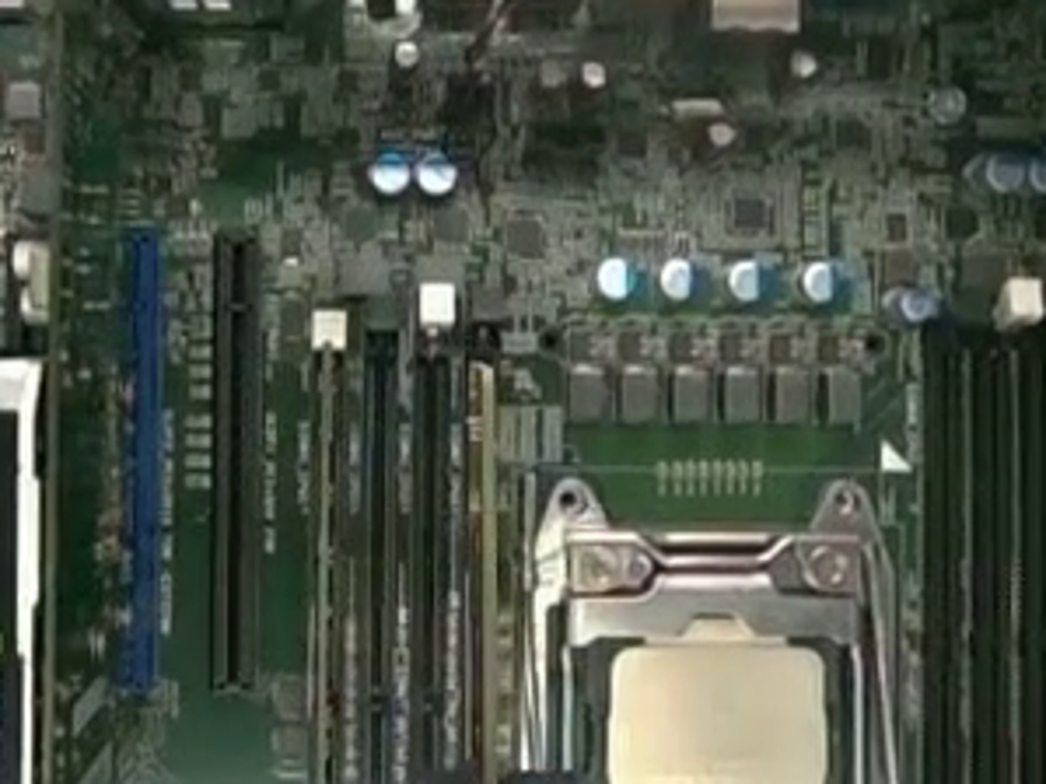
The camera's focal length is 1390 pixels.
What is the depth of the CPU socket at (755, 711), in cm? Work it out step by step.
True size ≈ 7.6 cm
Endpoints: (522, 708), (896, 713)
Size in the image = √((896 - 522)² + (713 - 708)²) = 374 px
Distance from the camera = focal length · true size / size in the image = 1390 · 7.6 / 374 = 28.2 cm
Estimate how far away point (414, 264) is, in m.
0.28
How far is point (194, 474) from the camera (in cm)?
27.9
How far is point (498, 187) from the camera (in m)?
0.28
